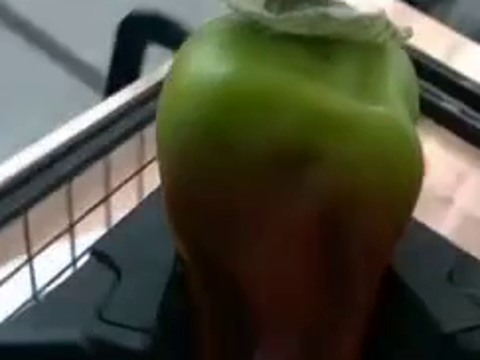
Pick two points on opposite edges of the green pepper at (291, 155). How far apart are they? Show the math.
True span ~ 3.0 cm
Edges: (159, 155), (421, 155)
Apparent span = 421 - 159 = 262 px
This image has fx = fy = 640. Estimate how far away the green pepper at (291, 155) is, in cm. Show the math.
Depth = focal length * true span / apparent span = 640 * 3.0 / 262 = 7.3 cm
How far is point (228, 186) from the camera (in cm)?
7.2
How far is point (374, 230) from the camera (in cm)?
7.1
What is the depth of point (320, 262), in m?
0.07
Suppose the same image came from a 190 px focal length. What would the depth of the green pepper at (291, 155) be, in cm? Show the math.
Depth = focal length * true span / apparent span = 190 * 3.0 / 262 = 2.2 cm
